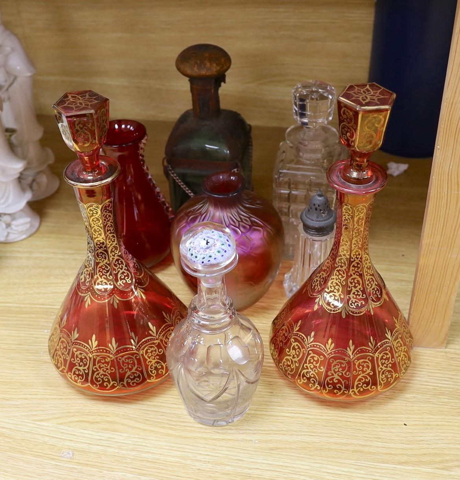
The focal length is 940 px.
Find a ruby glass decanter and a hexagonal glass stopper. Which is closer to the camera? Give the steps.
Ruby glass decanter: pixel (346, 285), depth ≈ 82.5 cm
Hexagonal glass stopper: pixel (363, 115), depth ≈ 72.3 cm
Comparison: 72.3 < 82.5
Closer: hexagonal glass stopper
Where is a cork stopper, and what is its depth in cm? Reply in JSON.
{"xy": [203, 61], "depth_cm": 97.2}
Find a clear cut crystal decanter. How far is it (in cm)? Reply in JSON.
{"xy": [213, 334], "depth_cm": 81.3}
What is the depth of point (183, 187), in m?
1.031
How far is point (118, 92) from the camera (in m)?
1.262
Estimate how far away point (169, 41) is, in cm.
119.9
